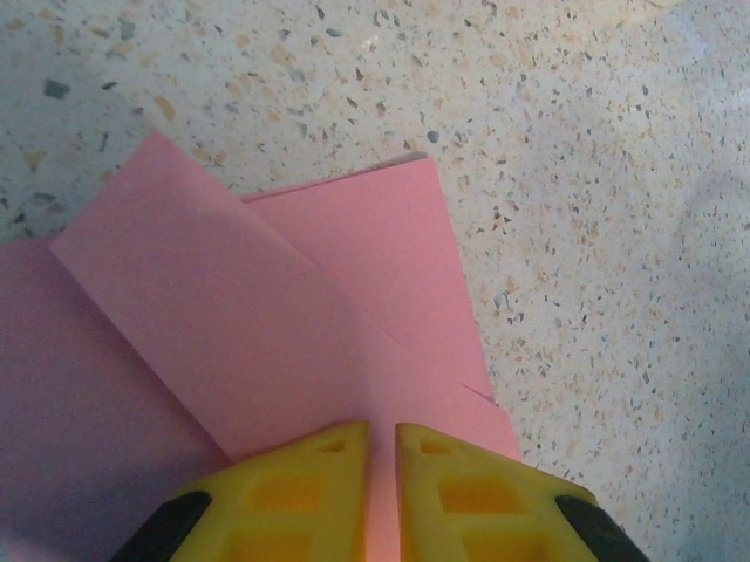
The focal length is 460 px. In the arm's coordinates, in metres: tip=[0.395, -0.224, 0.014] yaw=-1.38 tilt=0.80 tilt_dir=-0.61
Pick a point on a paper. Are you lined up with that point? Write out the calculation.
Paper: pixel (259, 305)
Spot straight below the gripper: (375, 445)
Offset right in the picture ≈ -0.025 m
Offset up in the picture ≈ 0.029 m
Picture right, in the arm's axes = (cos(yaw), sin(yaw)) = (cos(-1.38), sin(-1.38)) = (0.190, -0.982)
Picture up, in the arm's axes = (-sin(yaw), cos(yaw)) = (0.982, 0.190)
Move = offset right × picture right + offset up × picture up = -0.025 × (0.190, -0.982) + 0.029 × (0.982, 0.190) = (0.024, 0.030) m
Target = tip + move = (0.395, -0.224) + (0.024, 0.030) = (0.419, -0.194) m
Distance to move = √(0.024² + 0.030²) = 0.038 m
Lined up (within 0.02 m)? 0.038 ≥ 0.02, so no
